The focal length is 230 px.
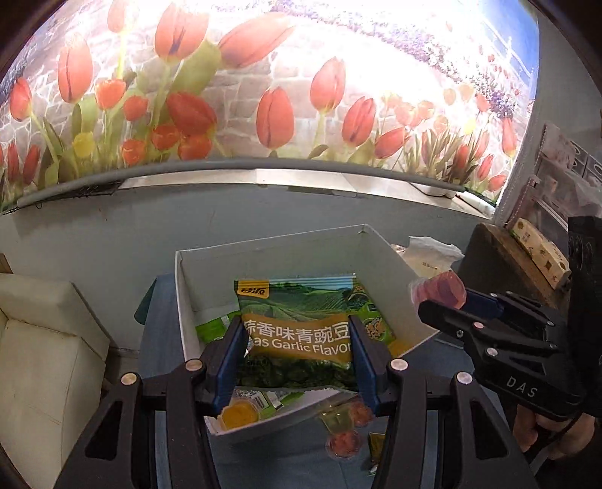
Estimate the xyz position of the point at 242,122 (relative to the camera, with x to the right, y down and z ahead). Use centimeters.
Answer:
(-8.2, -20.6, 29.6)

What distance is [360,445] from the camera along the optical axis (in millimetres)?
207

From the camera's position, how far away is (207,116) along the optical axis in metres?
0.275

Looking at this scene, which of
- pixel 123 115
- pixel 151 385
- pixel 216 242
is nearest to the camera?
pixel 151 385

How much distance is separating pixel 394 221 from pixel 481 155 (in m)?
0.349

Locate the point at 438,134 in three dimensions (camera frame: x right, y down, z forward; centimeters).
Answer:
(30.4, -26.9, 37.6)

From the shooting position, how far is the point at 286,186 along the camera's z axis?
1.342 feet

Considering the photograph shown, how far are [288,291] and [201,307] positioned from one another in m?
0.246

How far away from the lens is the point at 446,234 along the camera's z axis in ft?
1.850

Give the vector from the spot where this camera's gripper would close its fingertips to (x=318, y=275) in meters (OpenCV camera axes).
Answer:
(0.036, -0.009, 0.251)

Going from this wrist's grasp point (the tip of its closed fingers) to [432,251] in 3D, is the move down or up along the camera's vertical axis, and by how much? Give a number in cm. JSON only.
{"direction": "up", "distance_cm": 4.8}

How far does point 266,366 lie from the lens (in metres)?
0.088

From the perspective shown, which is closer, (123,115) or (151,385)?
(151,385)

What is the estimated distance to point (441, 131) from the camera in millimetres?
371

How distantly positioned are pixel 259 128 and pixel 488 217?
0.742m

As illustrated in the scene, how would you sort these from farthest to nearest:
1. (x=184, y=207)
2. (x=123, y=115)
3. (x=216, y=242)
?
(x=216, y=242)
(x=184, y=207)
(x=123, y=115)

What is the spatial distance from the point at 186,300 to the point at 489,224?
2.713 ft

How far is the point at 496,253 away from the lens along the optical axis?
1.775 ft

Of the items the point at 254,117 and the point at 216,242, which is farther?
the point at 216,242

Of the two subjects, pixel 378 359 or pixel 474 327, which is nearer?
pixel 378 359

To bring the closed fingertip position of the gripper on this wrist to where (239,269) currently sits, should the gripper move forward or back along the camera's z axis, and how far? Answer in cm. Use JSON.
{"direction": "forward", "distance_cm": 17.1}

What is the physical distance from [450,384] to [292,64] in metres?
0.383

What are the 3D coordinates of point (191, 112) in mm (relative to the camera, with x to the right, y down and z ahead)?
(-154, -215, 261)

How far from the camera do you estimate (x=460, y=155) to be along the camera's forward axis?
0.425 meters

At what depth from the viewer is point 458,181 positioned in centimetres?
48.7

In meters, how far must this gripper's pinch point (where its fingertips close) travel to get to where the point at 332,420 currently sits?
0.173

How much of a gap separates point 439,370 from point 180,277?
1.327ft
